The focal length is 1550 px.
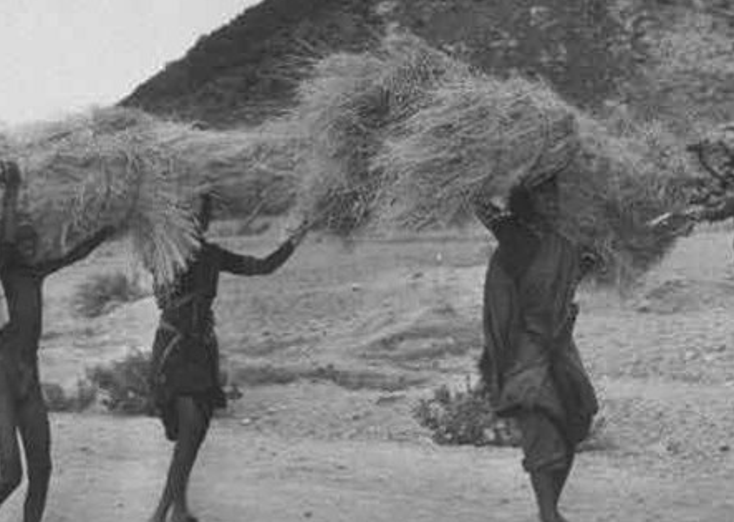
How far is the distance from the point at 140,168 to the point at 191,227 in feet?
1.34

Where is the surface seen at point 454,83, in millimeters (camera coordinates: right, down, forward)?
(398, -804, 7018)

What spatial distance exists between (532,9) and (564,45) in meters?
2.75

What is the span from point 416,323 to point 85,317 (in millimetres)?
5591

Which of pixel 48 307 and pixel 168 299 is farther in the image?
pixel 48 307

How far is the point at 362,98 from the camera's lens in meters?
7.30

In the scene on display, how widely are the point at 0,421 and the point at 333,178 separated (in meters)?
2.01

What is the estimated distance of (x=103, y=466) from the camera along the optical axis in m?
9.53

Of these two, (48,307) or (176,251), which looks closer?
(176,251)

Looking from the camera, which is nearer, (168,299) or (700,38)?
(168,299)

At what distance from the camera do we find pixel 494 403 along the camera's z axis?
7023mm

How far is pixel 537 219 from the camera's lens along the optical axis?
7.08m

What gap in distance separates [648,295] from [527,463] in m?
10.7

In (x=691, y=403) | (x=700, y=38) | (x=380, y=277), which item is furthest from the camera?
(x=700, y=38)

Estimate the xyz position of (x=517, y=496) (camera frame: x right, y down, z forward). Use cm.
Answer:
(83, 129, 851)

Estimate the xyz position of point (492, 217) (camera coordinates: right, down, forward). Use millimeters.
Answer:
(575, -197, 7076)

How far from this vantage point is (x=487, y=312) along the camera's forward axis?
7.06 meters

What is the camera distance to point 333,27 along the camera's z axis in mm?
36844

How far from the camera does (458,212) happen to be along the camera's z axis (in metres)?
6.91

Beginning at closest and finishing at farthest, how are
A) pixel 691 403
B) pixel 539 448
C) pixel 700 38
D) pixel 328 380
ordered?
1. pixel 539 448
2. pixel 691 403
3. pixel 328 380
4. pixel 700 38

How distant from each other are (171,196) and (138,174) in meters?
0.24

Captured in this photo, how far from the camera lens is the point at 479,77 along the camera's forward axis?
709 centimetres

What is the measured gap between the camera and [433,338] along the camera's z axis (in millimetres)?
16389
